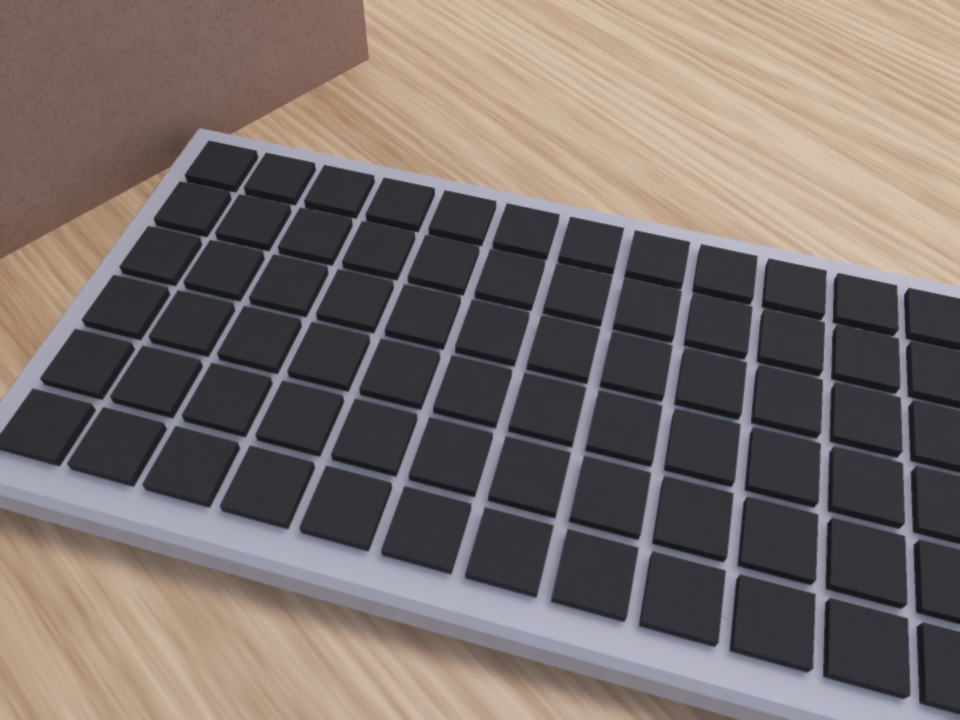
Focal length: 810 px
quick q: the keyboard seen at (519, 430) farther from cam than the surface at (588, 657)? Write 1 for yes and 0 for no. 1
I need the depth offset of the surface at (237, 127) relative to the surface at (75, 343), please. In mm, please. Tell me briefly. Roughly 73 millimetres farther from the camera.
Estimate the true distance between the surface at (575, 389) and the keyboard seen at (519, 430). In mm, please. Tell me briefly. Approximately 18 millimetres.
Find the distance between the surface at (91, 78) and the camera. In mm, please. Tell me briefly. 229 millimetres, roughly.
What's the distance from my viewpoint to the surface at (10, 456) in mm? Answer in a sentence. That's 190 millimetres.
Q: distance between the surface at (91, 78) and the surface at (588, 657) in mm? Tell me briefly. Around 203 millimetres, point to point.
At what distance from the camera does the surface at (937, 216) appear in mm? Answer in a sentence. It's roughly 263 millimetres from the lens.
